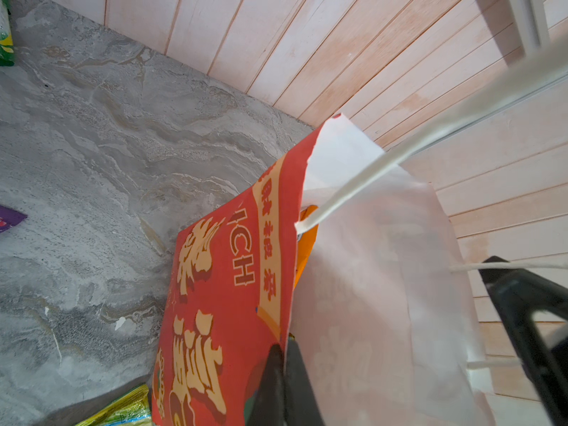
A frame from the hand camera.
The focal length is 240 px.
Camera distance of pixel (252, 137)?
(A) 454 millimeters (B) 667 millimeters
(A)

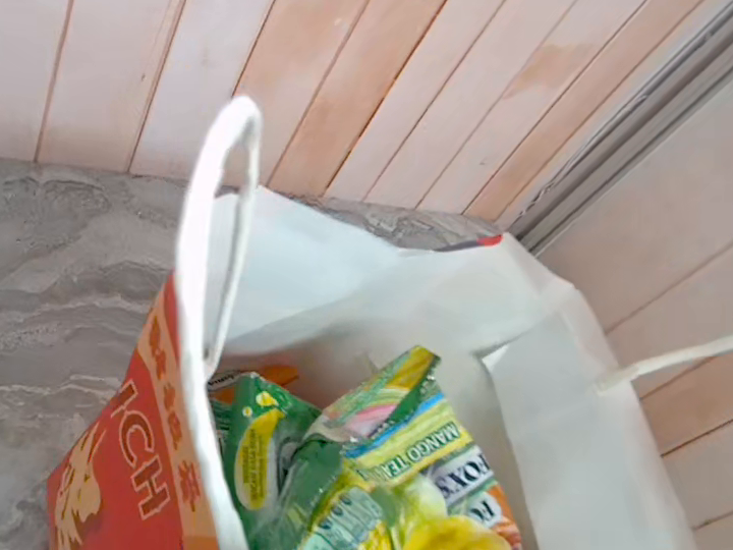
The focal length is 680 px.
Camera distance of pixel (582, 463)?
(A) 270 millimeters (B) 125 millimeters
(A)

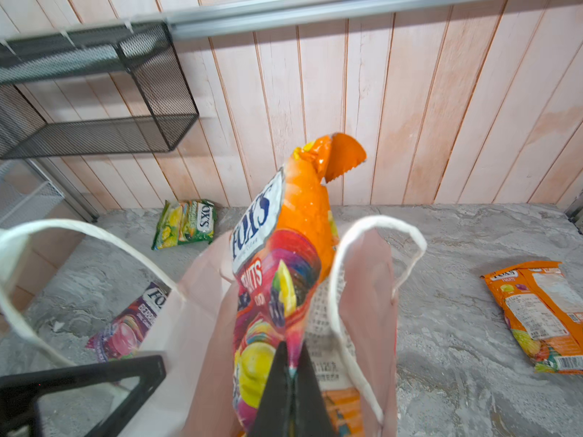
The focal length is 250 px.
Camera distance of pixel (255, 147)?
(A) 514 millimeters (B) 891 millimeters (C) 296 millimeters (D) 1547 millimeters
(A)

